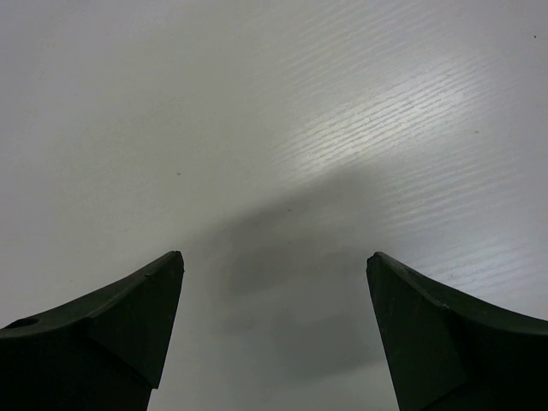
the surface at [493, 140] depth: 18.0 cm.
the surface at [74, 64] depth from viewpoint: 22.3 cm.
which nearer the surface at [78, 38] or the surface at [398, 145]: The surface at [398, 145].
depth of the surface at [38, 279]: 24.8 cm.
